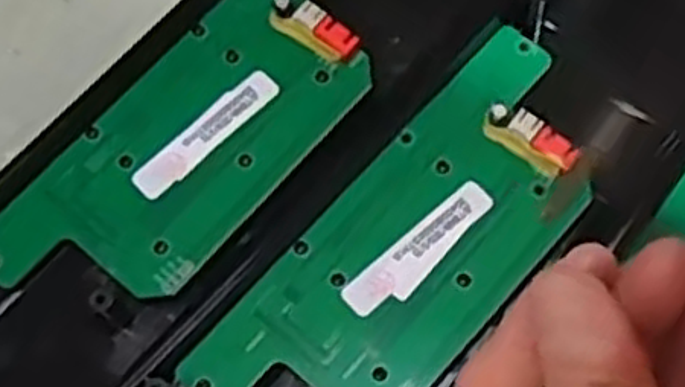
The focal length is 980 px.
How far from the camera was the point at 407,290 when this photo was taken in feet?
0.874

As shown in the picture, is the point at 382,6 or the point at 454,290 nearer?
the point at 454,290

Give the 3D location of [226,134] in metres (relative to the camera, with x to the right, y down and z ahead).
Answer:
(-0.033, -0.017, 0.289)

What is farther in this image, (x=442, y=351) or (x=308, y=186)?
(x=308, y=186)

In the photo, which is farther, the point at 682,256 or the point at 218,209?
the point at 218,209

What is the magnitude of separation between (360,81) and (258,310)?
74 millimetres

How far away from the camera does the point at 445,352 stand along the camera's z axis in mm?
259

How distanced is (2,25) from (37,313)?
0.316ft

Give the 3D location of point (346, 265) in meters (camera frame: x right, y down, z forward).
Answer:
(0.001, 0.020, 0.271)

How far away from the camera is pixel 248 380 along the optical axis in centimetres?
26.2

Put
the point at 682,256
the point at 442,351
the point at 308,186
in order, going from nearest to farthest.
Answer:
1. the point at 682,256
2. the point at 442,351
3. the point at 308,186

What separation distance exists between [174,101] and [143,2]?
0.041 m

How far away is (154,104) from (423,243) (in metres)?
0.090

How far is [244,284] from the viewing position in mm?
276

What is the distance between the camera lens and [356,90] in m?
0.291

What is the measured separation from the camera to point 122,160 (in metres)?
0.288

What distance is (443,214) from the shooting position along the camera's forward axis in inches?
10.73

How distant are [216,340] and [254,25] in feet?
0.316

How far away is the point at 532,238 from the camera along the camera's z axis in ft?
0.880

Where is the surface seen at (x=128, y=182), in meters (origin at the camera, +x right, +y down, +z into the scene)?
(-0.061, -0.003, 0.286)

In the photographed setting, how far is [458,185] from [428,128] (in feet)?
0.064

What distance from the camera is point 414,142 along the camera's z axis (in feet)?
0.926

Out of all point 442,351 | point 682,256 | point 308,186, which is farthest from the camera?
point 308,186
